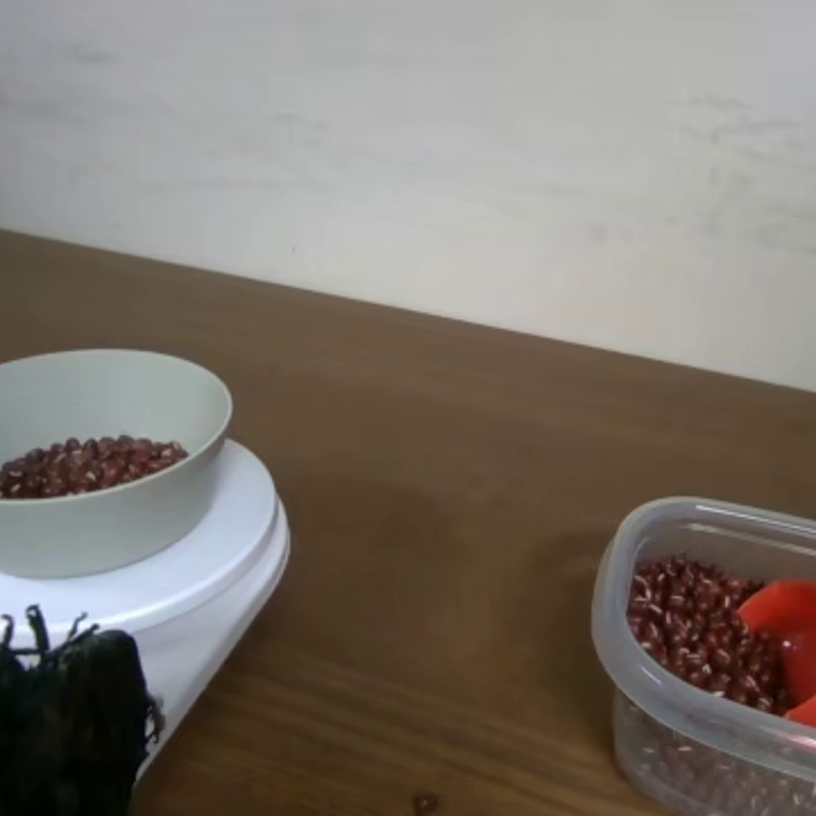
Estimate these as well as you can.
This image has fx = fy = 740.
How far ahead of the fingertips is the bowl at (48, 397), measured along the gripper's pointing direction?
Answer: 236 millimetres.
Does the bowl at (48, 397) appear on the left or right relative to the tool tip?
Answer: Left.
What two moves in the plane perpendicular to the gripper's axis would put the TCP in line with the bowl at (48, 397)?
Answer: Left 214 millimetres, down 66 millimetres.
